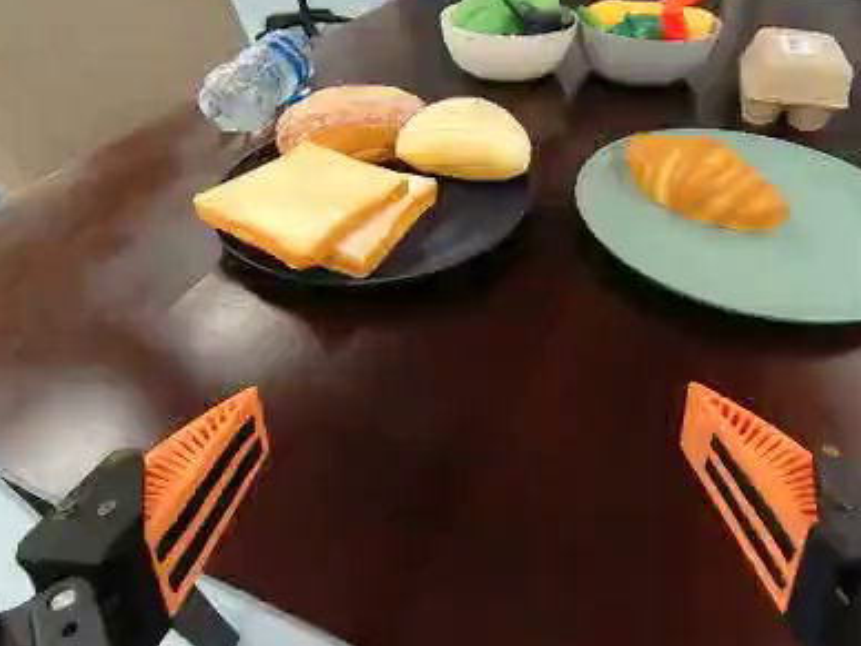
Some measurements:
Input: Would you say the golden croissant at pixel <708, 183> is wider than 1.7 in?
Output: yep
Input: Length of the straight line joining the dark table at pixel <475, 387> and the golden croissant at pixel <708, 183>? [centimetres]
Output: around 24.8 cm
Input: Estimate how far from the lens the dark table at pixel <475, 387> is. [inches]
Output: around 11.7 in
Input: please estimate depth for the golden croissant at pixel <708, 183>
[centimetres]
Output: around 40.5 cm
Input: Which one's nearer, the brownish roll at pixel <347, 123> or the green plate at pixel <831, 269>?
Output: the green plate
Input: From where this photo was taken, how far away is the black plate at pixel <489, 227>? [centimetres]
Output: around 40.5 cm
